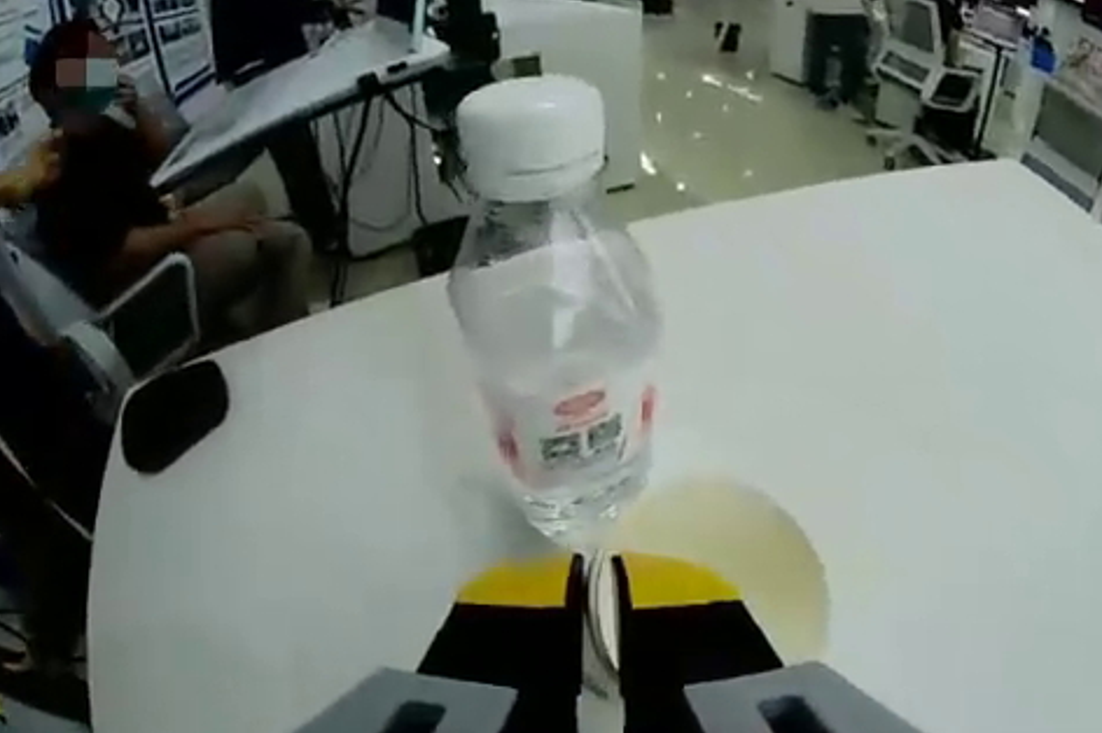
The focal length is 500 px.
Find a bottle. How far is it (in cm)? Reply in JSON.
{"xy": [552, 353], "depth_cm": 12.0}
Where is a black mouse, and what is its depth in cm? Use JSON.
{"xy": [173, 412], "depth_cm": 23.8}
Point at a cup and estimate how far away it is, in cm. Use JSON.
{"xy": [727, 545], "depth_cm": 10.6}
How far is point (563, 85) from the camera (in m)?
0.10
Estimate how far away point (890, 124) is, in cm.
247.0
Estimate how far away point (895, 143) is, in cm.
233.9
